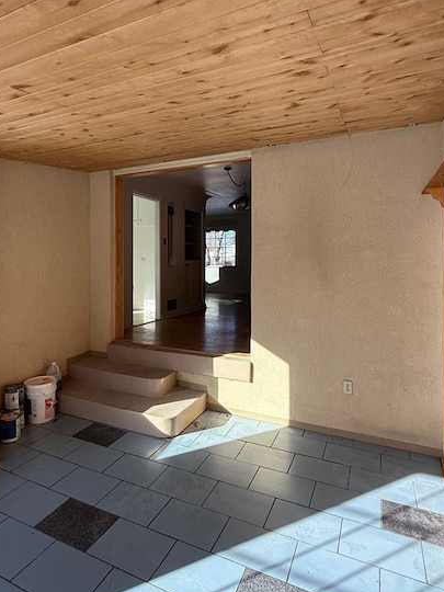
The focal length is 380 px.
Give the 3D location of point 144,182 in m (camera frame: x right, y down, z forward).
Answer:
(-1.16, -1.68, 5.38)

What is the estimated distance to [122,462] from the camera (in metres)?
2.90

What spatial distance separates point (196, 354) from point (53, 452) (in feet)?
5.04

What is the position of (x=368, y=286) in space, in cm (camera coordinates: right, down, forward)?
(117, -9, 321)

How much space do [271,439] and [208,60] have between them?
2860mm

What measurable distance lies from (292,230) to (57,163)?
245 cm

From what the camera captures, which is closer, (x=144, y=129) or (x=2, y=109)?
(x=2, y=109)

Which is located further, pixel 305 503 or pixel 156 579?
pixel 305 503

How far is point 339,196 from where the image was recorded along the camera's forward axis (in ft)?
10.5

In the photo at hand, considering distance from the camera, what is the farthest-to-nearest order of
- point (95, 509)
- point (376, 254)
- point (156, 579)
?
1. point (376, 254)
2. point (95, 509)
3. point (156, 579)

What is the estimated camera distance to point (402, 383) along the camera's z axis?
10.5 feet

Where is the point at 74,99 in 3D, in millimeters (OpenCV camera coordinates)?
(-829, -1102, 1967)

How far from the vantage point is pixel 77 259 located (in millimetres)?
4222

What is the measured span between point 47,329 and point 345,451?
118 inches

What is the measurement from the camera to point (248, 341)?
4569 mm

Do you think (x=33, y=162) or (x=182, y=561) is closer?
(x=182, y=561)

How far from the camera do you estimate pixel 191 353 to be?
3.92 m

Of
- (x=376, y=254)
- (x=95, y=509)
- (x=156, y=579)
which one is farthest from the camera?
(x=376, y=254)

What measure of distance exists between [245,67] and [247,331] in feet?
12.7

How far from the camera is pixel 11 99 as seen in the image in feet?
6.25

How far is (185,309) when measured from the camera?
685cm

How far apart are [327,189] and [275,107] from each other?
111cm

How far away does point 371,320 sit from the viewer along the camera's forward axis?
322 cm
